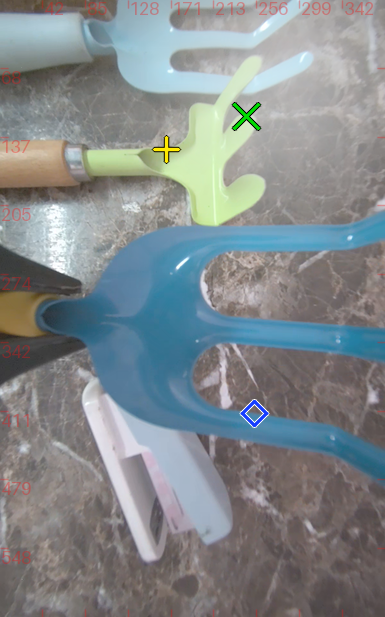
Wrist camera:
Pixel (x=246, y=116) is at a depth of 10 centimeters.
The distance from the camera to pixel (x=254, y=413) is 14 centimeters.
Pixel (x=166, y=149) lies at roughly 13 centimeters from the camera.
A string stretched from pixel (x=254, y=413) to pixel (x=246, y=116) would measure 16 centimeters.
